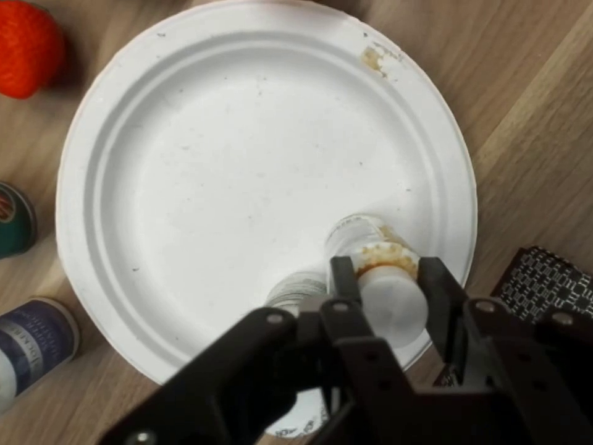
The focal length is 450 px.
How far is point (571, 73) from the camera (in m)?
0.226
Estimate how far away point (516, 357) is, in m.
0.097
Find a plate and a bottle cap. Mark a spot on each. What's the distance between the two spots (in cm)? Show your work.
Plate: at (263, 125), depth ≈ 24.2 cm
Bottle cap: at (392, 295), depth ≈ 16.2 cm
Gap across the image ≈ 9.5 cm
Depth gap = 24.2 - 16.2 = 8.0 cm
Distance = sqrt(gap across the image^2 + depth gap^2) = sqrt(9.5^2 + 8.0^2) = 12.4 cm
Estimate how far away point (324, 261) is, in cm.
25.3
